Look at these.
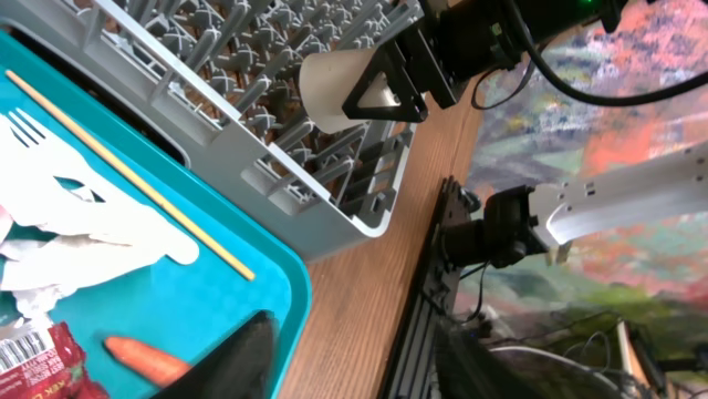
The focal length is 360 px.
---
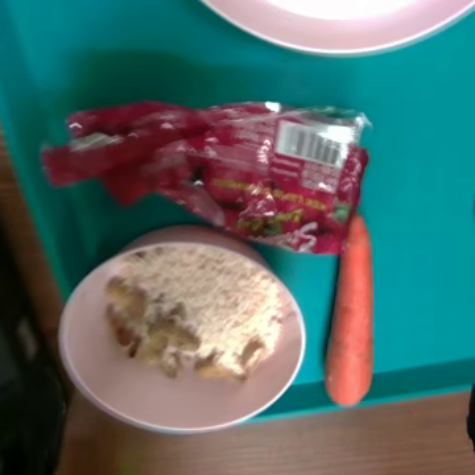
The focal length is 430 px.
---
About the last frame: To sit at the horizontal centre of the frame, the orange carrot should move left.
